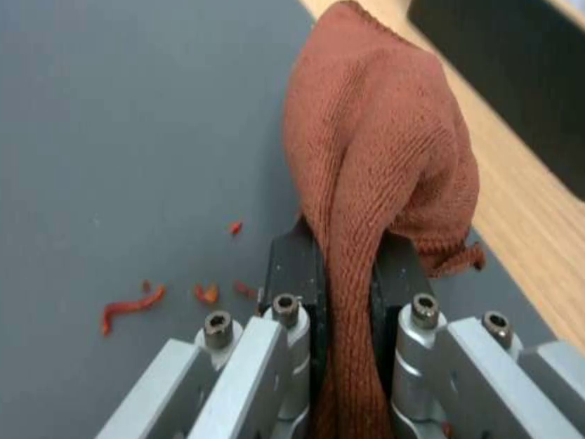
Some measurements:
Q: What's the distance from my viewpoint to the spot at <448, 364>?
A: About 7.6cm.
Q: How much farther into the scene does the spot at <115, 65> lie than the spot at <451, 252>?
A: About 7.1cm.
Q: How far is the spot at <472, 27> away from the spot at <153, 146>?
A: About 28.3cm.
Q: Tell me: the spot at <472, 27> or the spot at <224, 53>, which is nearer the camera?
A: The spot at <224, 53>.
